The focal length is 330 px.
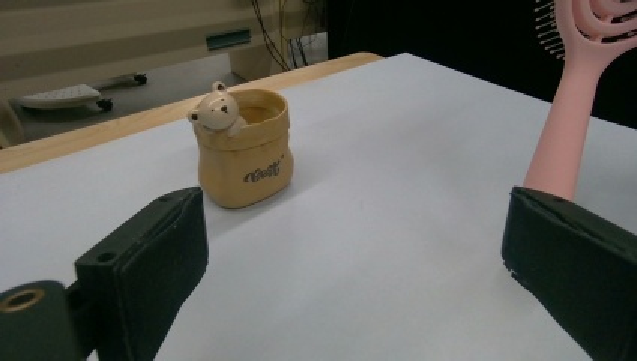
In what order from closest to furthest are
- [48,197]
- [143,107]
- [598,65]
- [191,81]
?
[598,65] → [48,197] → [143,107] → [191,81]

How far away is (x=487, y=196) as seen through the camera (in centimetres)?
30.2

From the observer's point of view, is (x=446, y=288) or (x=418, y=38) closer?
(x=446, y=288)

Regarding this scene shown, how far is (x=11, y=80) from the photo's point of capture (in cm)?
107.3

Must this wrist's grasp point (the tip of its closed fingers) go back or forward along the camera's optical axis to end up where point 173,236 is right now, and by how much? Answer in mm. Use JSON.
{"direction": "back", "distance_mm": 39}

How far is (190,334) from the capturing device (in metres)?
0.199

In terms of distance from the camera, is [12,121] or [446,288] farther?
[12,121]

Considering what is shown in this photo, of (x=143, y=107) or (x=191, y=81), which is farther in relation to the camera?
(x=191, y=81)

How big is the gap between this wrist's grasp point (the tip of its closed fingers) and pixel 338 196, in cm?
18.6

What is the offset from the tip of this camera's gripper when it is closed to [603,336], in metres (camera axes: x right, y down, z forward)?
(0.042, 0.021, -0.055)

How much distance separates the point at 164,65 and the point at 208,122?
1.348 metres

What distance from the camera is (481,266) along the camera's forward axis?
0.241m

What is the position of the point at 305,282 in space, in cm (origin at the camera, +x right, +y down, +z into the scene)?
(-0.9, 7.1, 22.9)

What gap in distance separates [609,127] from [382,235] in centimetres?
35.7

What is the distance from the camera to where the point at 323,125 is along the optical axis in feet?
1.303

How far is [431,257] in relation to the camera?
247mm

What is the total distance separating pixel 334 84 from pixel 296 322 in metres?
0.372

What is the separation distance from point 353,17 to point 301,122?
115.1 centimetres

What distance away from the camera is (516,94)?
18.75 inches

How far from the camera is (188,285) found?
81 millimetres

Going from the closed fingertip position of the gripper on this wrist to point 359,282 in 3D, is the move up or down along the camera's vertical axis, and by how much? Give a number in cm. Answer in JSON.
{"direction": "down", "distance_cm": 6.4}

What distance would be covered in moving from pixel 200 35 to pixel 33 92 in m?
0.634

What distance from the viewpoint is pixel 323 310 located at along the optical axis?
0.698 ft

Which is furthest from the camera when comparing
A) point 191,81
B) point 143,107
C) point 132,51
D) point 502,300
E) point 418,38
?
point 191,81

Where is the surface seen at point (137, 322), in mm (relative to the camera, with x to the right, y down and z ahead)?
(-35, 27, 62)

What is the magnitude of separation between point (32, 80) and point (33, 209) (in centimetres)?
117.0

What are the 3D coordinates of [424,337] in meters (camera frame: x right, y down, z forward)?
(0.065, 0.097, 0.200)
